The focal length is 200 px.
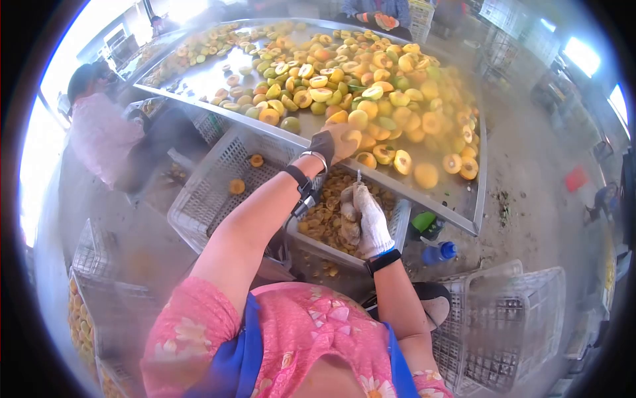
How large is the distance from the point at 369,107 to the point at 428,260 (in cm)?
65.5

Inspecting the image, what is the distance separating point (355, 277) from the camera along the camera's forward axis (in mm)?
799

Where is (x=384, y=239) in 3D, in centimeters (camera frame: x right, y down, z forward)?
(10.5, 7.7, 36.1)

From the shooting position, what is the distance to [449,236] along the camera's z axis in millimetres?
852

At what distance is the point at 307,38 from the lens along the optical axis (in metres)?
0.865

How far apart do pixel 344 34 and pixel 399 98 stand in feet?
2.545

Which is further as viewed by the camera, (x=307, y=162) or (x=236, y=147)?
(x=236, y=147)

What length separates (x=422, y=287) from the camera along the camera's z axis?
40.1 centimetres

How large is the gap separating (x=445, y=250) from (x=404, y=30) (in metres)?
1.248

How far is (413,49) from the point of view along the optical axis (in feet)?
1.874

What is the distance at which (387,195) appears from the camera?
855mm

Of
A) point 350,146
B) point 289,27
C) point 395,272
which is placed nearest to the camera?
point 395,272

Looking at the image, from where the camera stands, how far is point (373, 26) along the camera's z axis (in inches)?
34.81

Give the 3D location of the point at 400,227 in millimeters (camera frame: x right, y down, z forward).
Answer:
(230, 94, 613)

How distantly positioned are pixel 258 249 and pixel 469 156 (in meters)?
0.625

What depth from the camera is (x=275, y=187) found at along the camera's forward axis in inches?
13.70

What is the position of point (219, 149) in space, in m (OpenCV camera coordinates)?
(-0.442, -0.195, 0.724)

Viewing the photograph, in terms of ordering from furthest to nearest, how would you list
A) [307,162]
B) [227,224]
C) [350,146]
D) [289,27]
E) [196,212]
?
1. [289,27]
2. [196,212]
3. [350,146]
4. [307,162]
5. [227,224]

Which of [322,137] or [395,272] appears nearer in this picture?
[395,272]

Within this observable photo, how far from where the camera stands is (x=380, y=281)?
0.361 meters

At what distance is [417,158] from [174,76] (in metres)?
1.392

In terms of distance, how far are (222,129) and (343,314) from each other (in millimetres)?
1087
